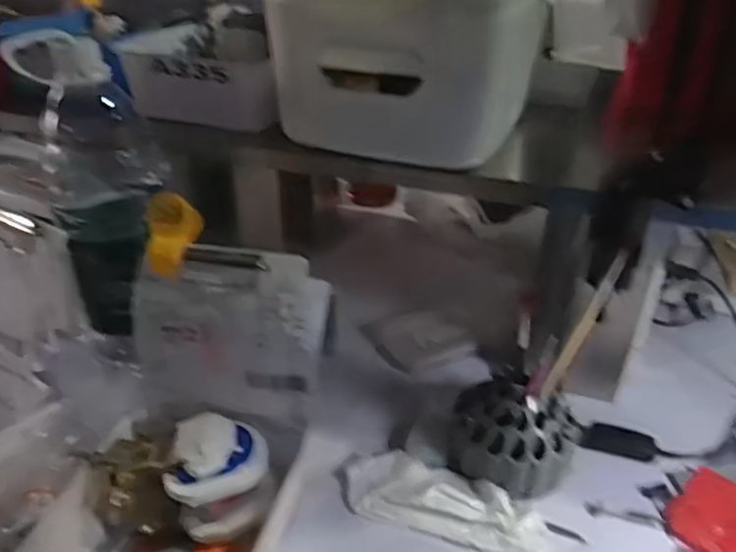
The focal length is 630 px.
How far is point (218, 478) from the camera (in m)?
0.433
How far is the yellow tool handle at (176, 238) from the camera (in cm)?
47.7
